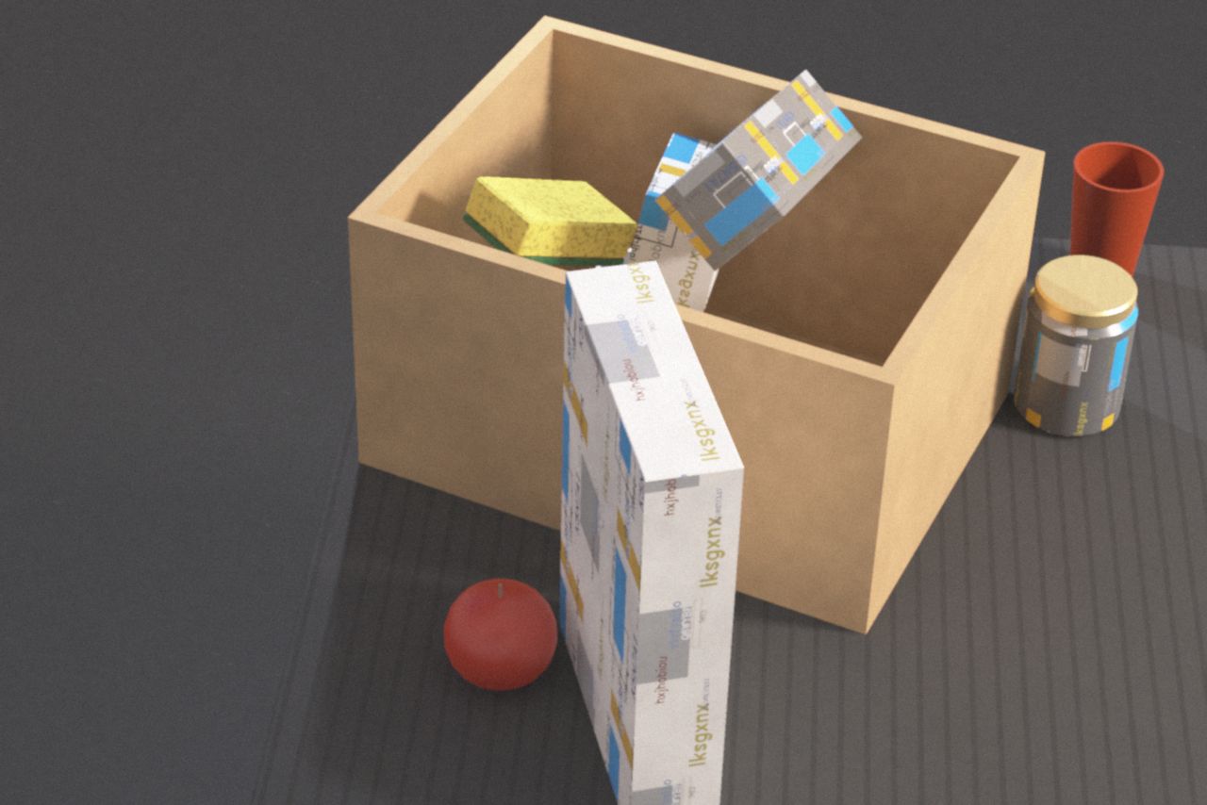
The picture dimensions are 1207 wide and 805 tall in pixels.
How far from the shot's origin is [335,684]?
1.816 m

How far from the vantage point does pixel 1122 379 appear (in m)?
2.016

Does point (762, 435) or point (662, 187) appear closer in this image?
point (762, 435)

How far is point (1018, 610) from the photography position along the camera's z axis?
188.7 centimetres

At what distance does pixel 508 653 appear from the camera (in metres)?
1.772

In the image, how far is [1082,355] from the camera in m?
1.980

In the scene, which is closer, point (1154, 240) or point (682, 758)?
point (682, 758)

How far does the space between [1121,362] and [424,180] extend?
1.739 feet

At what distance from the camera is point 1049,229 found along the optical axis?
131.26 inches

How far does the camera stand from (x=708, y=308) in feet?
7.037

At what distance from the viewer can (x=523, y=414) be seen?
189.0cm

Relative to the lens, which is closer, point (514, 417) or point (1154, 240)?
point (514, 417)

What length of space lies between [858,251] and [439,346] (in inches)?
13.89

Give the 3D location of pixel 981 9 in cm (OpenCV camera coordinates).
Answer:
(52.1, -54.1, 373.8)

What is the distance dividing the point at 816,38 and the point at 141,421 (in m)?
1.159

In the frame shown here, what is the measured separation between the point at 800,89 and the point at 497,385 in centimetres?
31.0

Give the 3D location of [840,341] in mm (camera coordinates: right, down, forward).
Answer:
(184, -47, 2104)
